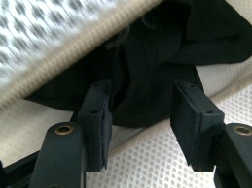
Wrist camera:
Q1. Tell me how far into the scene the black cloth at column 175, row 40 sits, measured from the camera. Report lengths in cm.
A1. 14.4

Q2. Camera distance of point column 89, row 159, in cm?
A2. 7.9

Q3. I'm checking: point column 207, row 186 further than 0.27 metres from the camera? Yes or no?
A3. No.

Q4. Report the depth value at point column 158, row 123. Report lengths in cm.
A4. 14.9

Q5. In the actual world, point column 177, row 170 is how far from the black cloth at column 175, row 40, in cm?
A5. 9.0

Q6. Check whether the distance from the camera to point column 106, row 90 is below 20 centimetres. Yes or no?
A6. Yes.

